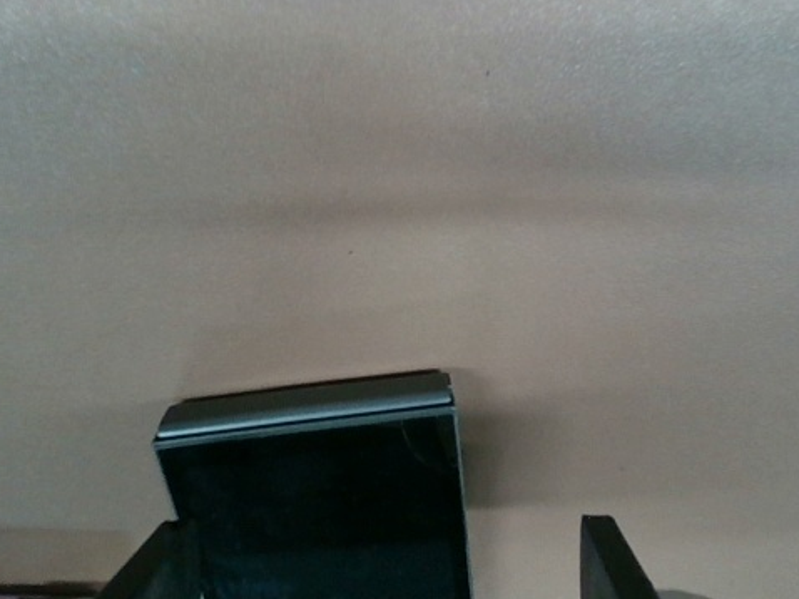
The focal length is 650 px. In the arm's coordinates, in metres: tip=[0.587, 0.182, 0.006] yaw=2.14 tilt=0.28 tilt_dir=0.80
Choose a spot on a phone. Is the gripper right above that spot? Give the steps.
Phone: at (321, 496)
Spot straight below the gripper: (392, 524)
Offset right in the image: about -0.017 m
Offset up in the image: about 0.010 m
Image right, in the arm's axes = (cos(yaw), sin(yaw)) = (cos(2.14), sin(2.14)) = (-0.539, 0.842)
Image up, in the arm's axes = (-sin(yaw), cos(yaw)) = (-0.842, -0.539)
Move = offset right * image right + offset up * image up = -0.017 * (-0.539, 0.842) + 0.010 * (-0.842, -0.539) = (0.001, -0.020) m
Goal = tip + move = (0.587, 0.182) + (0.001, -0.020) = (0.588, 0.162) m
Length of the move = sqrt(0.001^2 + (-0.020)^2) = 0.02002 m
Lined up (within 0.02 m)? 0.02002 >= 0.02, so no
